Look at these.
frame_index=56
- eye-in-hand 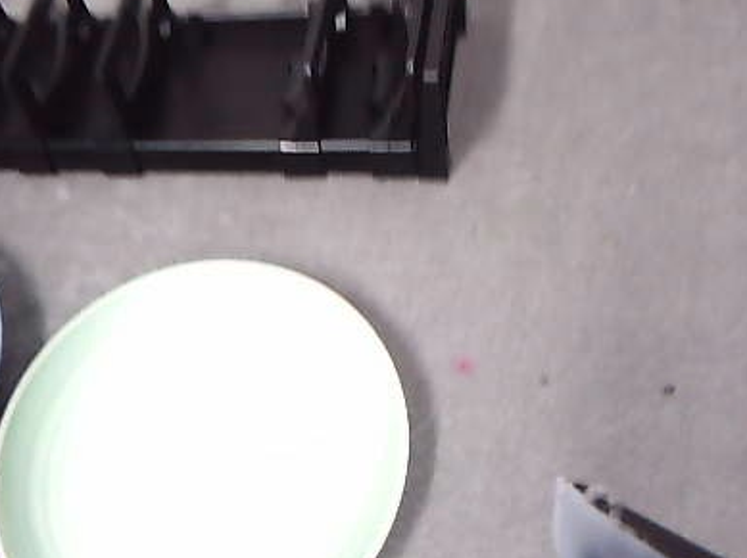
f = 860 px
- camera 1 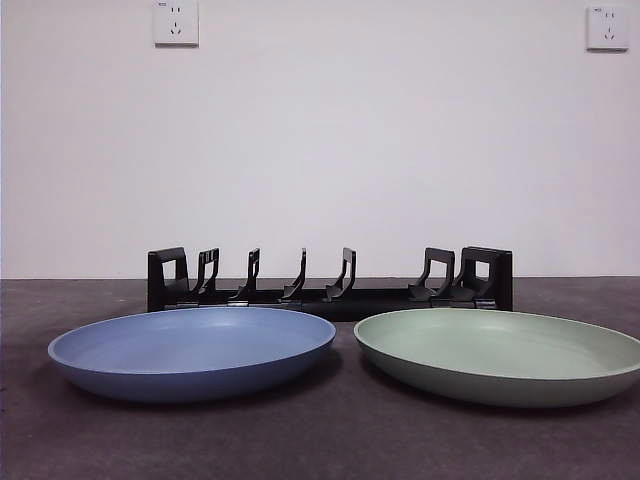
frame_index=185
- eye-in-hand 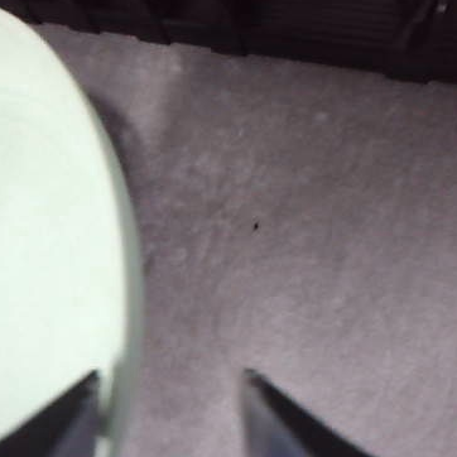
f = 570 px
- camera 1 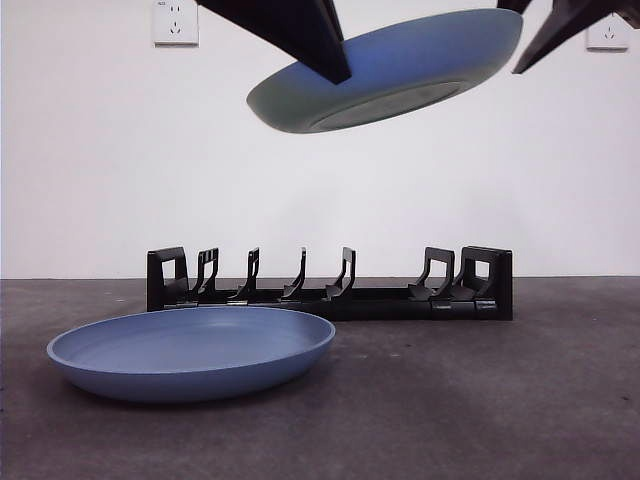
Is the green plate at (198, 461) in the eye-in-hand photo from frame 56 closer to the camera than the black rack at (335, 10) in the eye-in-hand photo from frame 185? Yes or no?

No.

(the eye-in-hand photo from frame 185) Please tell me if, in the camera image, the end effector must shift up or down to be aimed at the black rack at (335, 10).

up

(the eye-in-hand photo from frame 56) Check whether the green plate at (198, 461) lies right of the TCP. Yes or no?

No.

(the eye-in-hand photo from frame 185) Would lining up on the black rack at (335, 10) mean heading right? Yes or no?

Yes.

